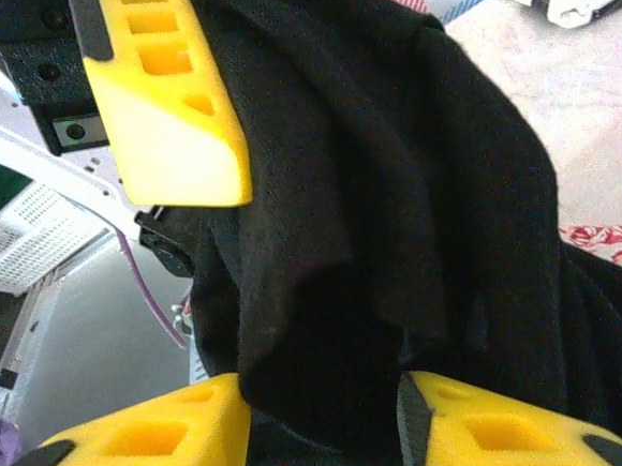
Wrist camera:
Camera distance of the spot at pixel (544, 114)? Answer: ~41.4cm
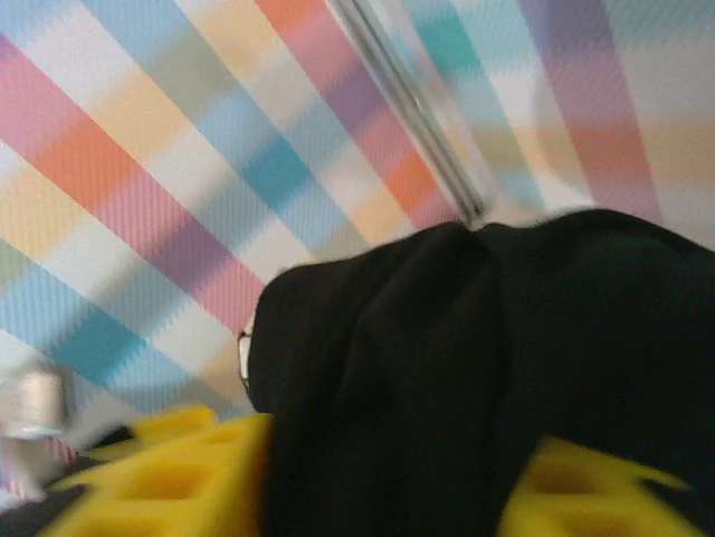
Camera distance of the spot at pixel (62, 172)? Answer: ~52.5cm
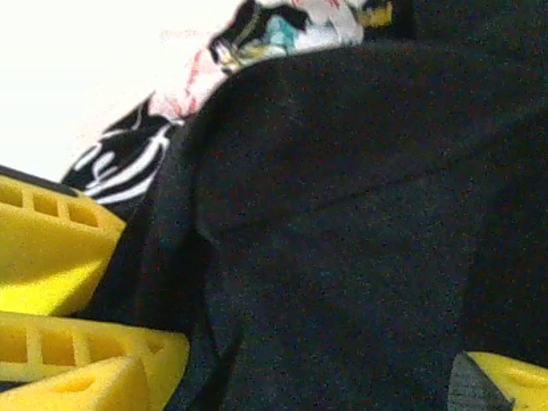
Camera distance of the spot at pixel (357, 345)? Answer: ~13.2cm
